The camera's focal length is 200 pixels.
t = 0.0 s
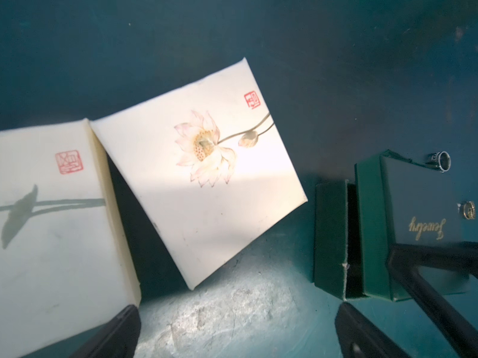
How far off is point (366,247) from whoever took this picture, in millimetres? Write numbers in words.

One hundred thirty-one millimetres.

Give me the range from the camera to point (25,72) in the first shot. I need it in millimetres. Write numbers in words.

One hundred fifteen millimetres.

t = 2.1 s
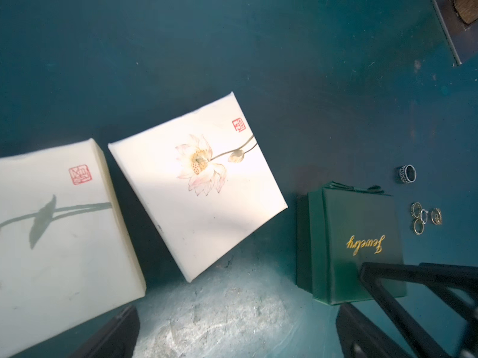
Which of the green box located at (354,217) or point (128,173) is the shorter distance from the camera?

Point (128,173).

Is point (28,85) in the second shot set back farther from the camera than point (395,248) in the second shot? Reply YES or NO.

NO.

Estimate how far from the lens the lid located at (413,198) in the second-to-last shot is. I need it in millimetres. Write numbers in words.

One hundred thirty-five millimetres.

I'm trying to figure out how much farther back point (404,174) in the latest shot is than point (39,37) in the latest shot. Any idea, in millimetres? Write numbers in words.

One hundred fourteen millimetres.

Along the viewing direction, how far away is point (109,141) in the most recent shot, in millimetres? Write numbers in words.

One hundred forty-seven millimetres.

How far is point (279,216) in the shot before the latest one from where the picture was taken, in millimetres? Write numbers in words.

One hundred twenty-two millimetres.

